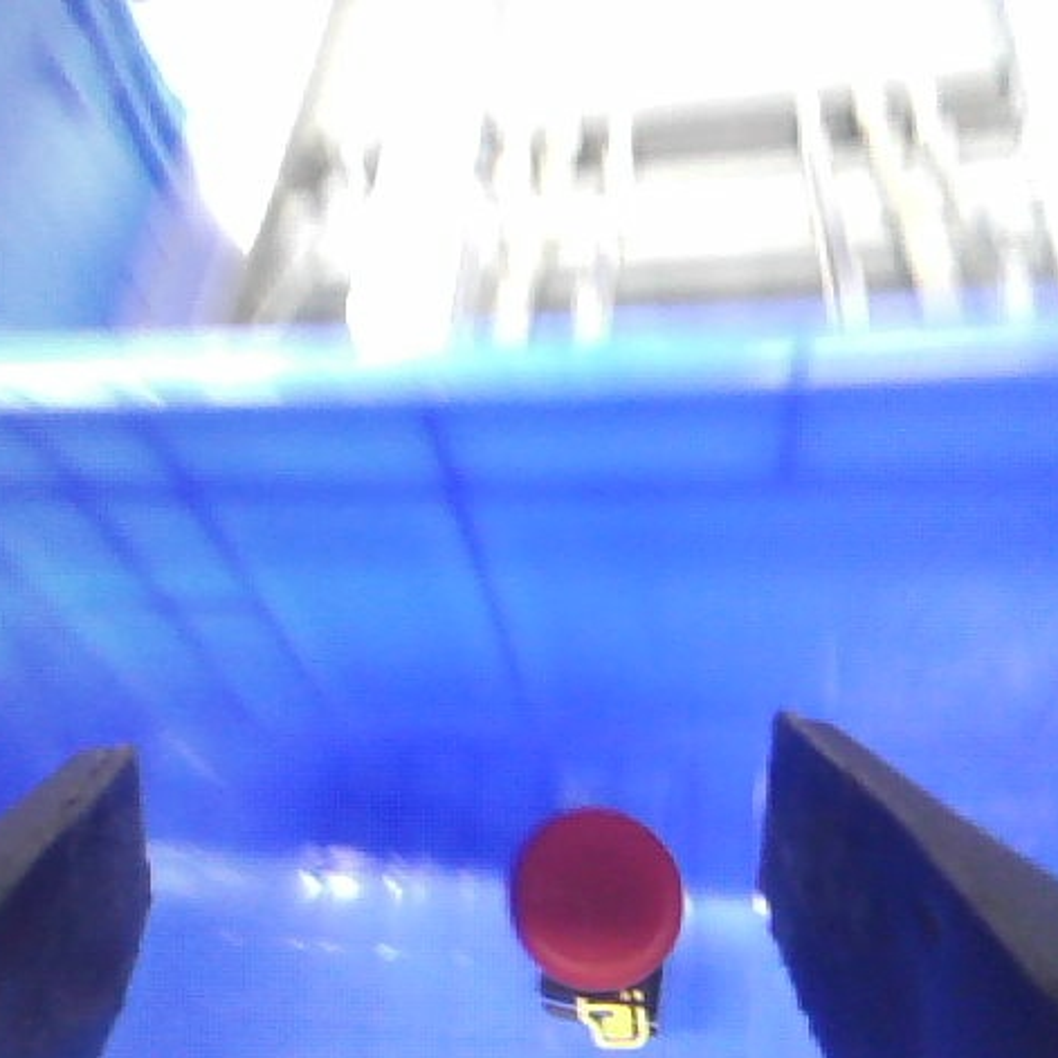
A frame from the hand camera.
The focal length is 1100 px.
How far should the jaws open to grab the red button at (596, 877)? Approx. 3.7 cm
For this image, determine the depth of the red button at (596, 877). Approx. 24.7 cm
